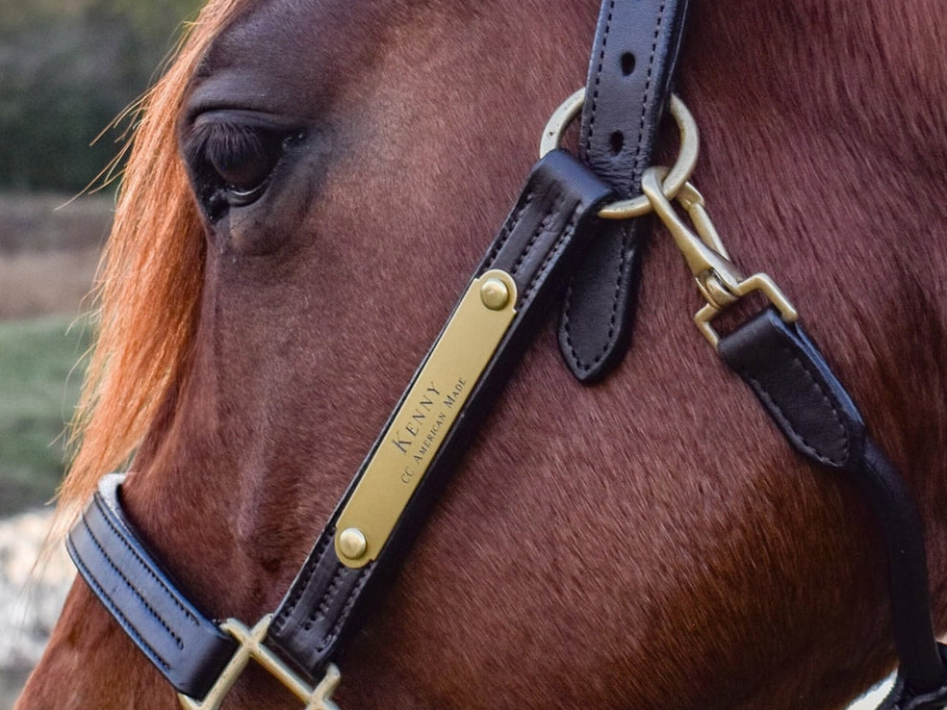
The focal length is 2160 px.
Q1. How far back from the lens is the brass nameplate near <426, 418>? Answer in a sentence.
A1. The brass nameplate near <426, 418> has a depth from the camera of 74.2 centimeters.

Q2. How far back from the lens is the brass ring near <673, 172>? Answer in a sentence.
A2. The brass ring near <673, 172> has a depth from the camera of 71.7 centimeters.

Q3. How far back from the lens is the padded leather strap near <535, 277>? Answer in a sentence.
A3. The padded leather strap near <535, 277> has a depth from the camera of 72.7 centimeters.

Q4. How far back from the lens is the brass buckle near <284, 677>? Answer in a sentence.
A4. The brass buckle near <284, 677> has a depth from the camera of 77.8 centimeters.

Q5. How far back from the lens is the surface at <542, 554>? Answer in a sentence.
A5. The surface at <542, 554> has a depth from the camera of 74.9 centimeters.

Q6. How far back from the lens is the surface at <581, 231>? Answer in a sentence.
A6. The surface at <581, 231> has a depth from the camera of 72.2 centimeters.

